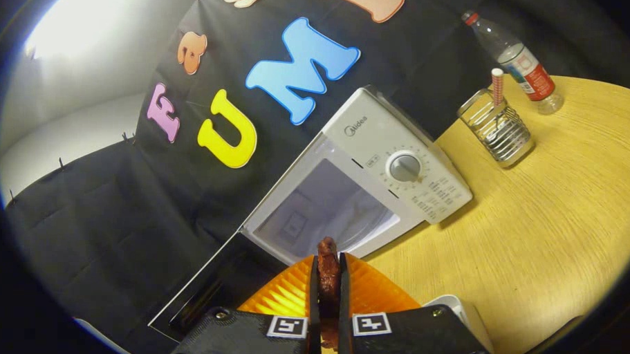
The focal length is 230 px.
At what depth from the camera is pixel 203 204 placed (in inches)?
41.81

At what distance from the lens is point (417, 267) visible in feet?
0.910

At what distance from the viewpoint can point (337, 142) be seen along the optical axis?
27.4 centimetres

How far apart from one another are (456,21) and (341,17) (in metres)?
0.372

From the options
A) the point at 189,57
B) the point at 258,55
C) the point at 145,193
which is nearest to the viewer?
the point at 258,55

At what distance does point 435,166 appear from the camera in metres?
0.255

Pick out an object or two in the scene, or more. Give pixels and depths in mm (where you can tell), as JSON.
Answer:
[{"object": "orange plate", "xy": [295, 293], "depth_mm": 94}, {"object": "table", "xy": [544, 233]}, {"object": "food", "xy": [327, 271]}, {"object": "water bottle", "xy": [519, 68]}, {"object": "open door", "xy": [199, 295]}, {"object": "microwave", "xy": [357, 180], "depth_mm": 289}]

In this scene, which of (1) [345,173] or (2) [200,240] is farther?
(2) [200,240]

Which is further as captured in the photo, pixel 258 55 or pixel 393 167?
pixel 258 55

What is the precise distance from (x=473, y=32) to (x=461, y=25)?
45 mm

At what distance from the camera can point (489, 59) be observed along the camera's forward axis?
43.4cm

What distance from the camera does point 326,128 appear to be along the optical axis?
0.272m

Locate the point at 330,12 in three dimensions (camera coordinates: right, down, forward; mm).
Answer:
(38, -619, 554)

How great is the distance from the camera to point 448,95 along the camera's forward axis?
1.759ft

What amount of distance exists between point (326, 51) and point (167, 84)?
89.9 cm

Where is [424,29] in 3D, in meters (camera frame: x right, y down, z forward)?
(0.322, -0.505, 0.478)

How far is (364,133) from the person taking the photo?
26.1 cm

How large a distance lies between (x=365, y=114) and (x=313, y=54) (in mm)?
537
